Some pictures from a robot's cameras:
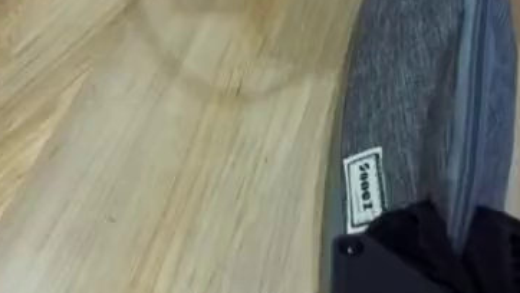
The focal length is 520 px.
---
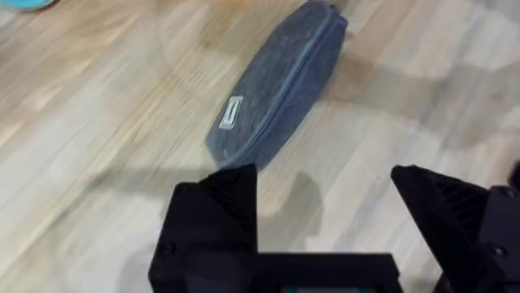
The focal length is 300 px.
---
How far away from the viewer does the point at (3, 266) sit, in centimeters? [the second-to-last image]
25.3
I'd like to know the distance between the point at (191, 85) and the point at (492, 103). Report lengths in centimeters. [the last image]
46.2
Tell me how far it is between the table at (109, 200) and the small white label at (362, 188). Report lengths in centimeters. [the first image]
12.8
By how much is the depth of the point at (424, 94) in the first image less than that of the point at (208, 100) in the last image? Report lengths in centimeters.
14.4
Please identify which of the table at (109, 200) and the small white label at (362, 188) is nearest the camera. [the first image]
small white label
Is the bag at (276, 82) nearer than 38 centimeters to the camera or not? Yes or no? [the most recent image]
Yes
